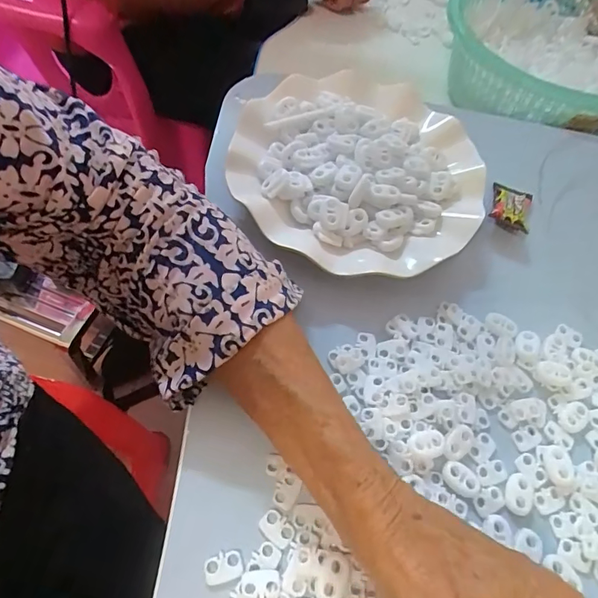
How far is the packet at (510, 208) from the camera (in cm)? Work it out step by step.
Opposite edges: (513, 189), (507, 230)
Physical size ≈ 3.2 cm
Apparent size = √((513 − 507)² + (230 − 189)²) = 41 px
Focal length ≈ 460 px
Distance from the camera = focal length × physical size ÷ apparent size = 460 × 3.2 ÷ 41 = 35.9 cm
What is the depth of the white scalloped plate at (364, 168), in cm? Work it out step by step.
Opposite edges: (225, 173), (486, 173)
Physical size ≈ 19.4 cm
Apparent size = 486 − 225 = 261 px
Distance from the camera = focal length × physical size ÷ apparent size = 460 × 19.4 ÷ 261 = 34.2 cm
